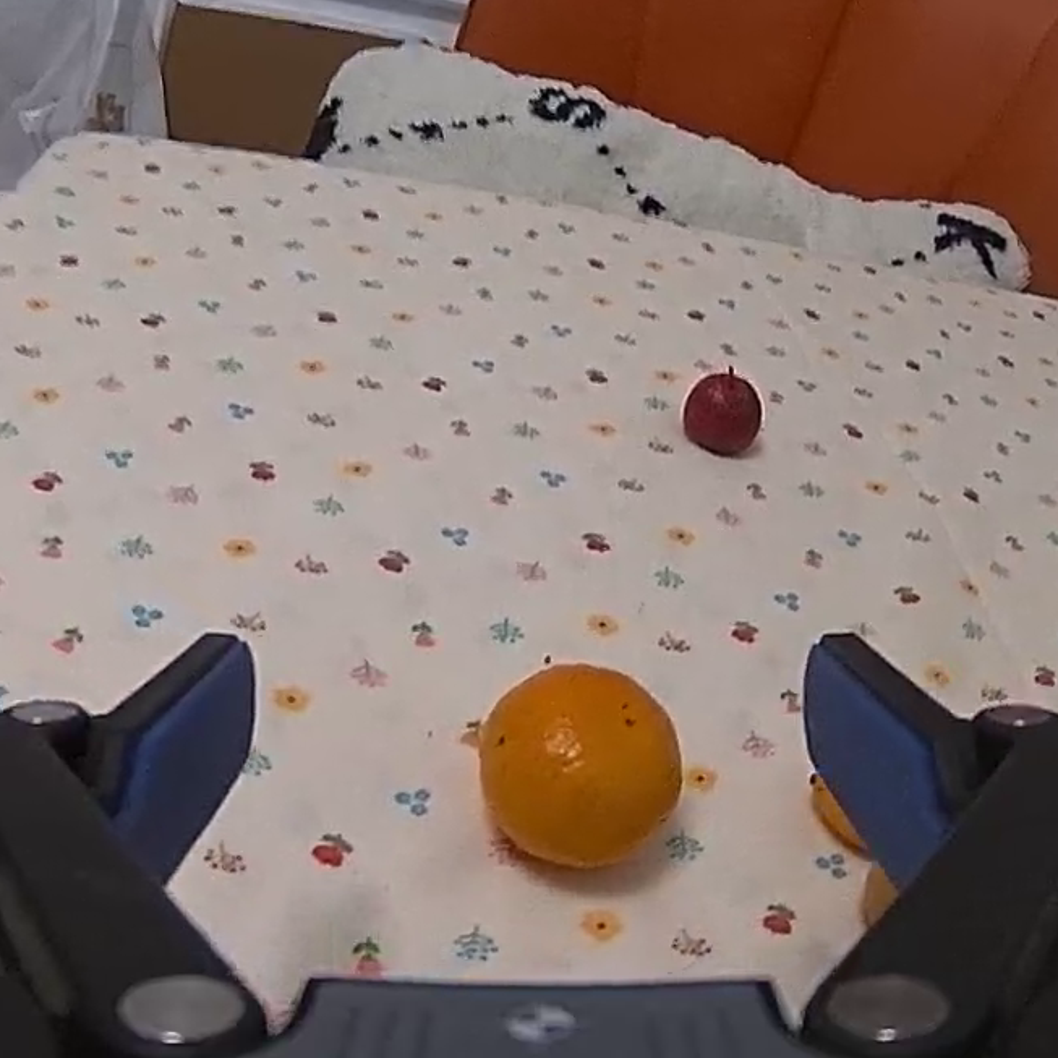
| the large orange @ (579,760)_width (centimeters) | 3.7 |
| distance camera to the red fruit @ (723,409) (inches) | 14.1 |
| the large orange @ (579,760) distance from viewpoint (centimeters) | 20.7 |
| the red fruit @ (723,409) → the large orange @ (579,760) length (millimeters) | 169 |
